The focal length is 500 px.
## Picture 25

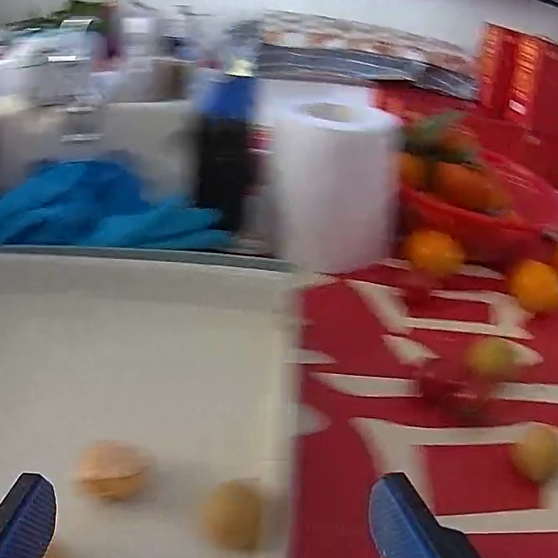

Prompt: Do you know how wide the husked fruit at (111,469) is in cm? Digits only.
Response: 2.8

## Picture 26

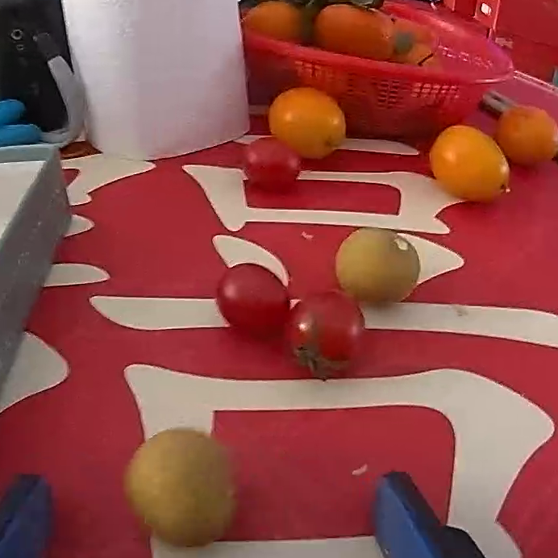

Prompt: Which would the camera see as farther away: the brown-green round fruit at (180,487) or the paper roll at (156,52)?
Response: paper roll

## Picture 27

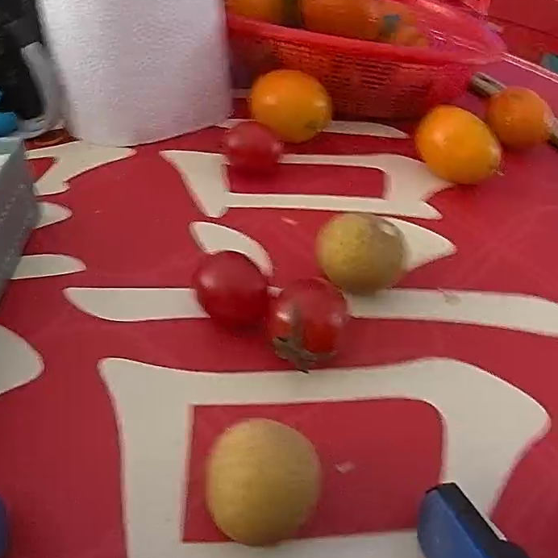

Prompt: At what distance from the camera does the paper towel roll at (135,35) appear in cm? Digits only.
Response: 17.2

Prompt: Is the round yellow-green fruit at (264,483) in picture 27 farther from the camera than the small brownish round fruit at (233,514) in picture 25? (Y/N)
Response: N

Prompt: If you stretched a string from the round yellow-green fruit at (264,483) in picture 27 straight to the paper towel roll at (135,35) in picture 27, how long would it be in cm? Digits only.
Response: 17.9

